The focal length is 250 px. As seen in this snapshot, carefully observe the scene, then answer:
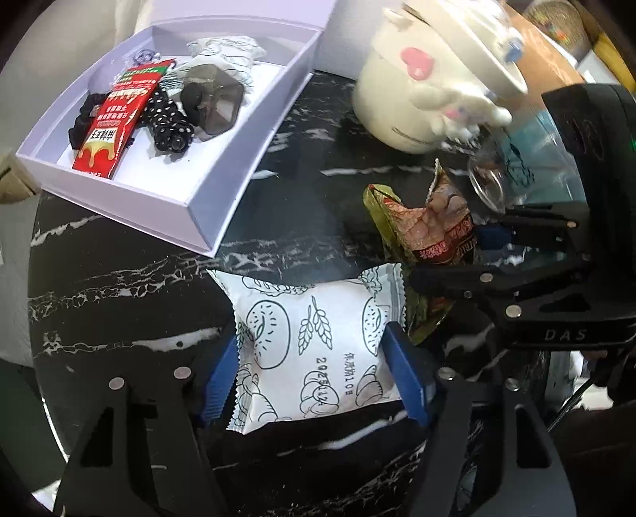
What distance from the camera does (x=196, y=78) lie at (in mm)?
153

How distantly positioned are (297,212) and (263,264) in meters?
0.047

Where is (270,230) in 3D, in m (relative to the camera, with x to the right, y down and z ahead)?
(-0.032, -0.019, 0.175)

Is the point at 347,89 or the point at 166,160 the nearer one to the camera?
the point at 166,160

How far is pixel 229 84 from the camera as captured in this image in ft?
0.502

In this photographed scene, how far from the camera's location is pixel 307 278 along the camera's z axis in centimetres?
17.0

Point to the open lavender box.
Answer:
(222, 187)

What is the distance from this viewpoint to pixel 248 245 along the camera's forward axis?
169 millimetres

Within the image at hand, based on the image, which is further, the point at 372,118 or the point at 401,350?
the point at 372,118

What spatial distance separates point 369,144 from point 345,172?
50 millimetres

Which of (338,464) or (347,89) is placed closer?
(338,464)

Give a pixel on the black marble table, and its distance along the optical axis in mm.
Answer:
(119, 278), 141 mm

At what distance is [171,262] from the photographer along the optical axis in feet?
0.505

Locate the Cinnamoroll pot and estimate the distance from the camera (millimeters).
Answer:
(417, 100), 151 millimeters

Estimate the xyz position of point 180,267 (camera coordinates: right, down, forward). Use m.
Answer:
(-0.096, 0.007, 0.155)

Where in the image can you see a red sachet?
[119, 123]

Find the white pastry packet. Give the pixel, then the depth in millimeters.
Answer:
[314,337], 110 millimeters

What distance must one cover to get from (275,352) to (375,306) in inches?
2.17

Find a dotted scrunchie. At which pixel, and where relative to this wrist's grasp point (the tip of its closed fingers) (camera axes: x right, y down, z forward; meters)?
[168, 123], offset (-0.121, -0.146, 0.023)

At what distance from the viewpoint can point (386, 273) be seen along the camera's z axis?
0.435 ft

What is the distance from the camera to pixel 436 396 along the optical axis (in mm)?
67

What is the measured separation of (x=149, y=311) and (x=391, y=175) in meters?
0.233

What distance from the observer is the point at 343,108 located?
0.232m
